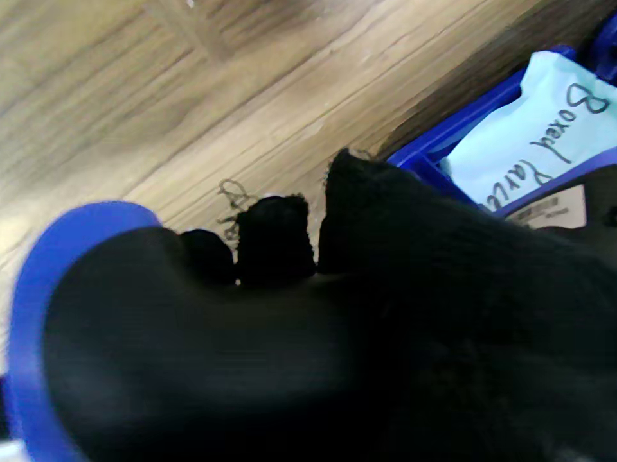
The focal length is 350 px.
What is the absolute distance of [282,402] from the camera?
0.065 metres

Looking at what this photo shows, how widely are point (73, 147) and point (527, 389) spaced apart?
148 millimetres

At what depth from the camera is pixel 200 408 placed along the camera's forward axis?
0.208ft

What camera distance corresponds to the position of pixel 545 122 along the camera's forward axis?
0.222 meters

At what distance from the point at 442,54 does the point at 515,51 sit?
0.277ft

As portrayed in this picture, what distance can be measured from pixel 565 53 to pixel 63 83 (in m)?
0.299

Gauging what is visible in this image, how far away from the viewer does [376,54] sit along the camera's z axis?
0.544 ft

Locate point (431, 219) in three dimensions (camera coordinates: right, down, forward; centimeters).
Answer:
(3.1, -0.3, 8.5)

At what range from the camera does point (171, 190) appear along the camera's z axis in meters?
0.165

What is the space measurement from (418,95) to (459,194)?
66 mm

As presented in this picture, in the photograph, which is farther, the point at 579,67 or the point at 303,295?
the point at 579,67

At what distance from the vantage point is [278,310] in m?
0.075

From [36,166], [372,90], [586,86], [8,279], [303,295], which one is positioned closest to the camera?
[303,295]

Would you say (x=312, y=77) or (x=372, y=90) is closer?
(x=312, y=77)

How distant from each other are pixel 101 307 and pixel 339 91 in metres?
0.145

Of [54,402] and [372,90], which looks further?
[372,90]

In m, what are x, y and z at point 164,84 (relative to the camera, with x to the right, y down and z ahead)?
(-0.050, -0.051, 0.125)

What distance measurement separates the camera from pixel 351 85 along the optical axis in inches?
6.83

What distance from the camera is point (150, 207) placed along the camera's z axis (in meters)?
0.166

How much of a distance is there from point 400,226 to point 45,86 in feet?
0.362

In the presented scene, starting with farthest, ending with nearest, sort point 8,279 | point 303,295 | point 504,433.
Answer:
point 8,279 → point 303,295 → point 504,433

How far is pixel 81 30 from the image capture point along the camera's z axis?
10.2 cm

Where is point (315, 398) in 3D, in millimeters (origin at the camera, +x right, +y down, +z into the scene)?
(1, 31, 66)
